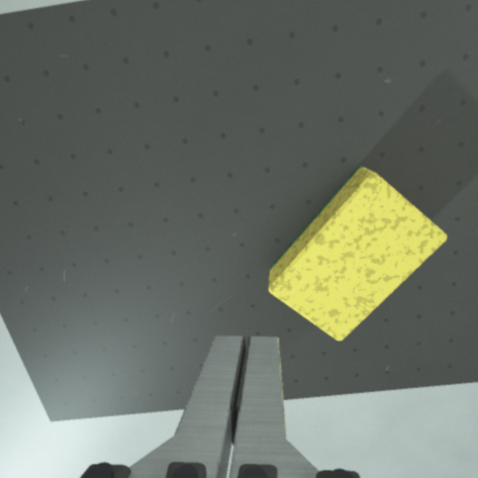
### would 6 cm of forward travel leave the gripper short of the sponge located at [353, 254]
Yes

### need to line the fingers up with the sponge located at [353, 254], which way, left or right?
Right

